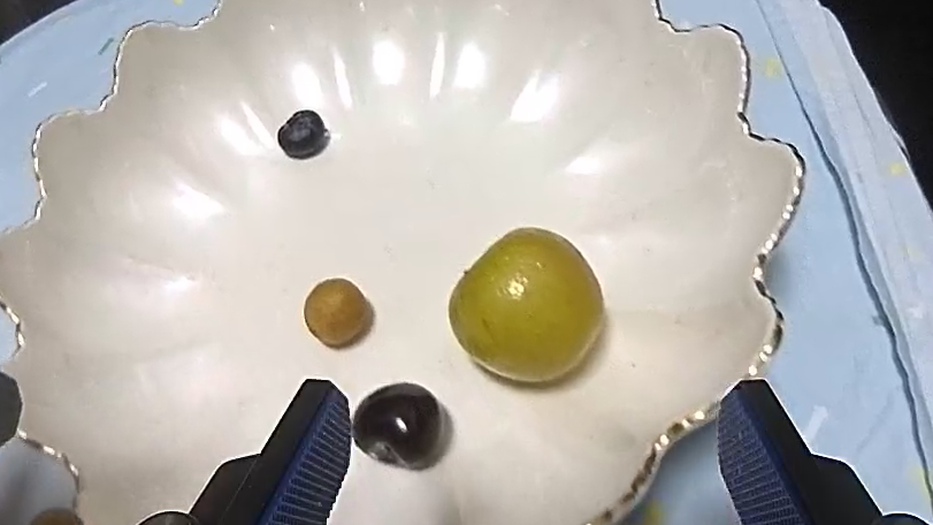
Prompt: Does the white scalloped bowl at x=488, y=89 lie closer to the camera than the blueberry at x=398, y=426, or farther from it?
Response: Farther.

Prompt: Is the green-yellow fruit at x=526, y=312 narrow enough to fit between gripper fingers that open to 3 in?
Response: Yes.

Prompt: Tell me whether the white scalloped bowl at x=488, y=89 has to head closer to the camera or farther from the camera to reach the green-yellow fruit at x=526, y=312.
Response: Closer.

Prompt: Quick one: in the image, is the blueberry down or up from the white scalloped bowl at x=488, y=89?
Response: Down.

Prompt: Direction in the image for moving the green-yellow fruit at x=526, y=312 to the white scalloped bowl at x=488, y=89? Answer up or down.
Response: Up.

